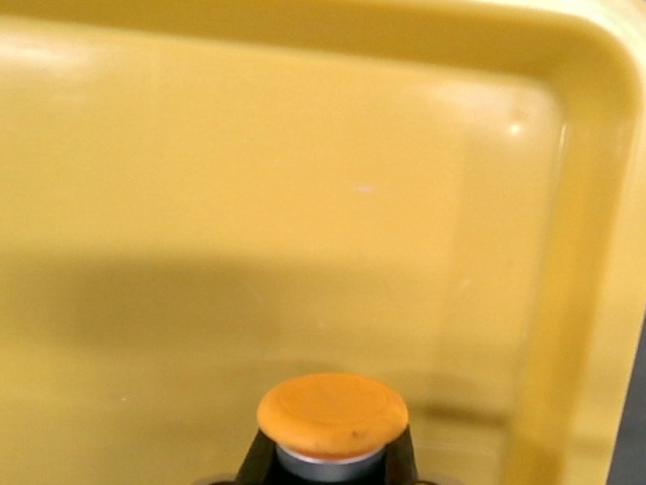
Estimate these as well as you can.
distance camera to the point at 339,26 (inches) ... 6.2
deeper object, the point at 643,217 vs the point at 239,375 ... point at 239,375
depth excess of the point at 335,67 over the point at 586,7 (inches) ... 1.4
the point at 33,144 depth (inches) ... 7.3
